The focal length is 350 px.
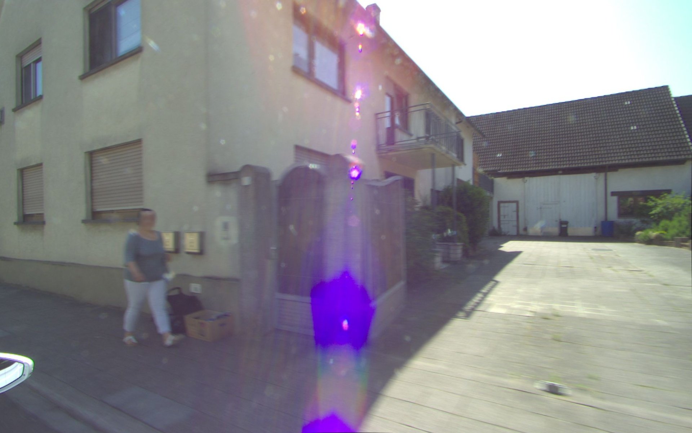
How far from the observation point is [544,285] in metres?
7.34

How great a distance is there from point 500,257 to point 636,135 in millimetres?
16033

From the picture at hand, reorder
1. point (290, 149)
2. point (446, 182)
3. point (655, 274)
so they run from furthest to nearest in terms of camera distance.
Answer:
point (446, 182)
point (655, 274)
point (290, 149)

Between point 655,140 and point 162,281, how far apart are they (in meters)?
26.2

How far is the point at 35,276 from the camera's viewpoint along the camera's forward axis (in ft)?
26.3

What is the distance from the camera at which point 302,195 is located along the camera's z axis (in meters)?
4.33

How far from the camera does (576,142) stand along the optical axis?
2263 centimetres

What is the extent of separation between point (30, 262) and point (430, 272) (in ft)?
30.8

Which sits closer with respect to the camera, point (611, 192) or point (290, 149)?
point (290, 149)

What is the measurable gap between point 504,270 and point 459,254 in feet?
5.10

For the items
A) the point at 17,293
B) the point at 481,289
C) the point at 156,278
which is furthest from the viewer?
the point at 17,293

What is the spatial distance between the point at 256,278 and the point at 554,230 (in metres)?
22.9

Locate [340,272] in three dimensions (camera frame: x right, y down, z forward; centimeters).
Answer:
(-6, 50, 373)

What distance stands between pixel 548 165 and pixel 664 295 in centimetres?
1794

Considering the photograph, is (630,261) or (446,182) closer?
(630,261)

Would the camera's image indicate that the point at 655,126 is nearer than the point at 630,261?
No

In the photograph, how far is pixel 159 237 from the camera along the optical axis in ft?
14.7

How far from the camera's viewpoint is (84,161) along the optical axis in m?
6.83

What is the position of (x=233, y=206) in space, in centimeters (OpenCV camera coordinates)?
(-149, -21, 467)

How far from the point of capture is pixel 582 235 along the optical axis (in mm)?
21481

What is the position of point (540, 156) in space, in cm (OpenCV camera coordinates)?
(1262, -418, 2303)

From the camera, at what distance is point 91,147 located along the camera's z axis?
671cm

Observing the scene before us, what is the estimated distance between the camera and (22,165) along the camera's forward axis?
8.54 m
